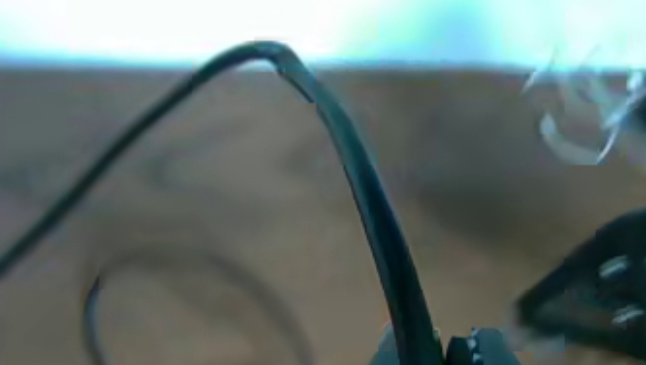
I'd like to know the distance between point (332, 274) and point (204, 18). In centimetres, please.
22.5
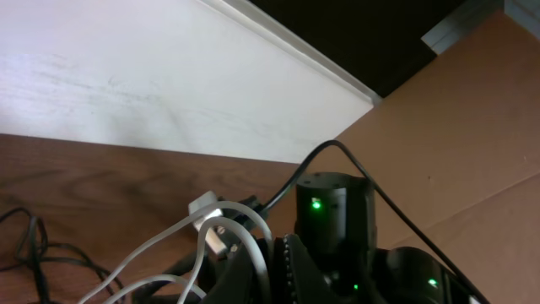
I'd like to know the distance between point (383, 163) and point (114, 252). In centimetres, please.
78.5
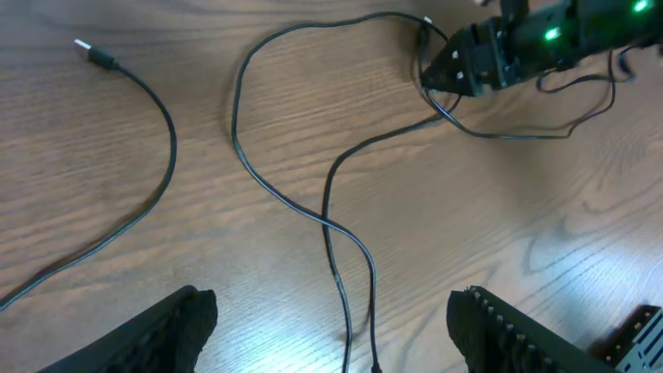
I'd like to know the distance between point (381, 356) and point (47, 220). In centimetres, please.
34.2
